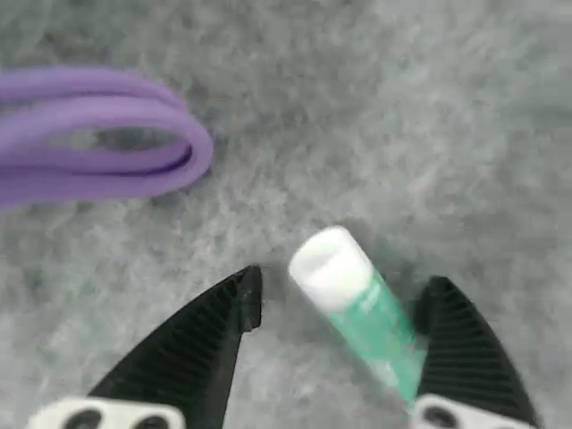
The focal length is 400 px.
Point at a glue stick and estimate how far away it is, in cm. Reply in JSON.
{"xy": [357, 299], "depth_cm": 10.5}
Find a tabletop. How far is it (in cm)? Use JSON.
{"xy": [465, 117], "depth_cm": 11.0}
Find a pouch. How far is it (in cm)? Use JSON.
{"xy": [107, 185], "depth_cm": 10.0}
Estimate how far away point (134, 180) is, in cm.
10.2
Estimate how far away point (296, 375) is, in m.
0.14
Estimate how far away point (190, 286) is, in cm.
12.2
